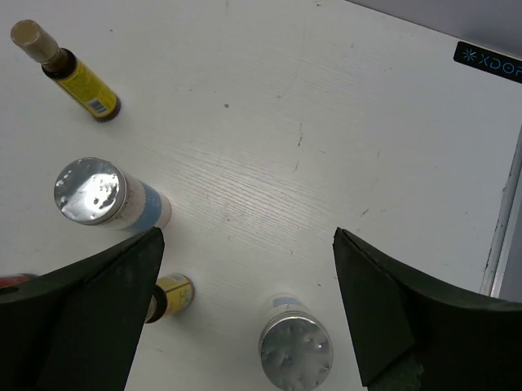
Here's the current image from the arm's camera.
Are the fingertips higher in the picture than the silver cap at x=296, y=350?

Yes

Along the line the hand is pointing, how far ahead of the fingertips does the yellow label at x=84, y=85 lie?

Around 25.0cm

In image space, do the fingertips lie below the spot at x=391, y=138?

Yes

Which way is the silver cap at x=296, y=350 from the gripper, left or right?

Right

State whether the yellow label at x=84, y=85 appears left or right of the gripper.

Left

